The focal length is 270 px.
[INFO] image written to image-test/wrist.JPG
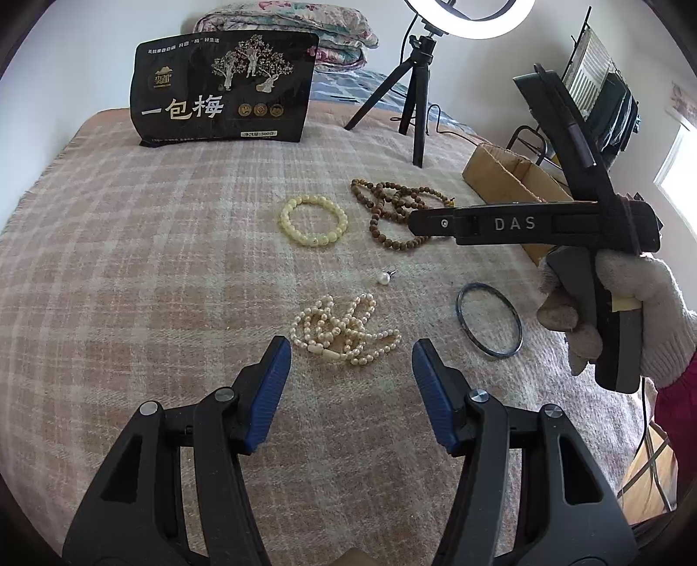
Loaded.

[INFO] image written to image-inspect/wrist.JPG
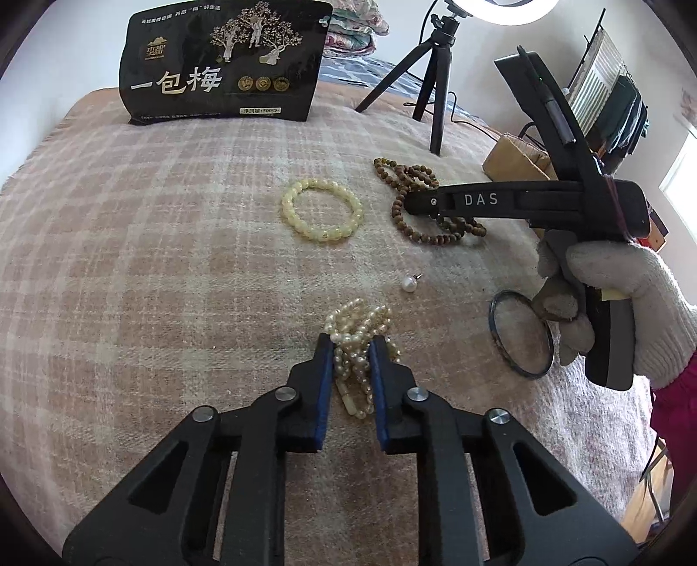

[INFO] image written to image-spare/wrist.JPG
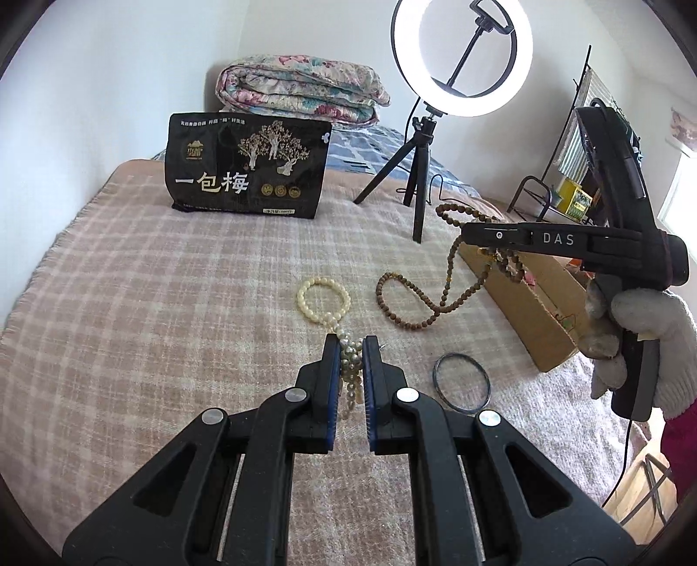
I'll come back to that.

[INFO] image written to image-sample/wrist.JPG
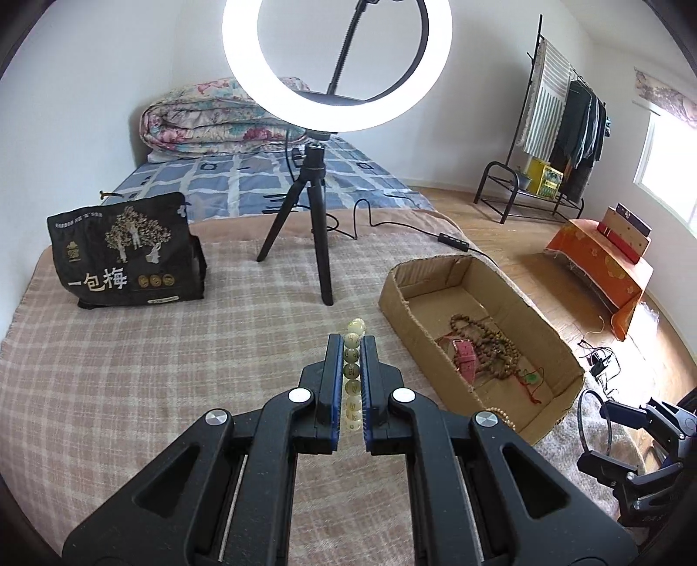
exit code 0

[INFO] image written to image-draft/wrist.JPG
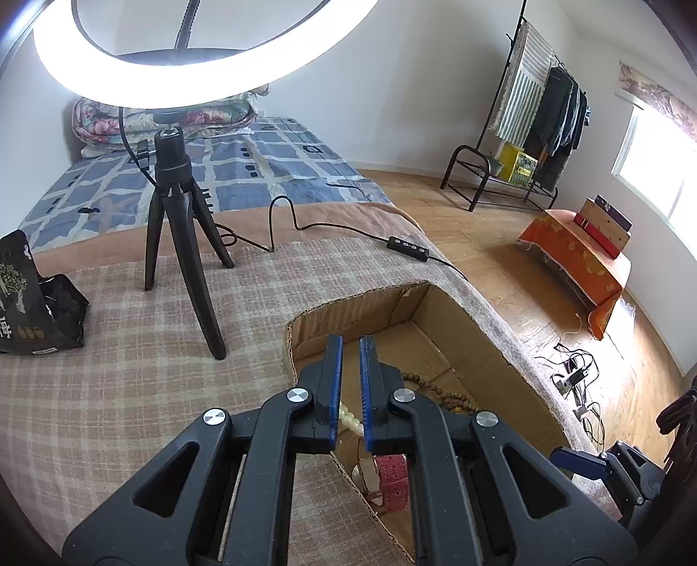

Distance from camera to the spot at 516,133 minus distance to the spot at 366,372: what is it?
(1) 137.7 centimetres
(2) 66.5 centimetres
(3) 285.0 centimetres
1
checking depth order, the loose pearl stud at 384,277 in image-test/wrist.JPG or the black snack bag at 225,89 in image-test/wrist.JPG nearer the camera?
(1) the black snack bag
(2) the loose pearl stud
2
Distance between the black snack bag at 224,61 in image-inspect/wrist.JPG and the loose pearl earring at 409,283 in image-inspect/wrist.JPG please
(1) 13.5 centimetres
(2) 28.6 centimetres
2
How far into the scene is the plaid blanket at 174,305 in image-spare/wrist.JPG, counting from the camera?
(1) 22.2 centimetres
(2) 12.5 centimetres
1
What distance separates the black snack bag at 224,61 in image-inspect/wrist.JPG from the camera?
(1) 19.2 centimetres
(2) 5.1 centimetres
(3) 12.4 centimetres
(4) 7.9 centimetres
1
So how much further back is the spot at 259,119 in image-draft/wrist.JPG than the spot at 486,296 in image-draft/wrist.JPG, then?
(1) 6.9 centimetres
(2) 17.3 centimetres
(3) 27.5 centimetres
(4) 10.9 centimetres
2
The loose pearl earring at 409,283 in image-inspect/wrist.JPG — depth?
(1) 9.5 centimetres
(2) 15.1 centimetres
2
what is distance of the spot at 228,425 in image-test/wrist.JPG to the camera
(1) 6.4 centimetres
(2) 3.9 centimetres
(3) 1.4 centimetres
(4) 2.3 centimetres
1
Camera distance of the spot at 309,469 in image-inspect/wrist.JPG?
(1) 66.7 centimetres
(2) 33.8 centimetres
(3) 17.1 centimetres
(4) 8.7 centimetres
4
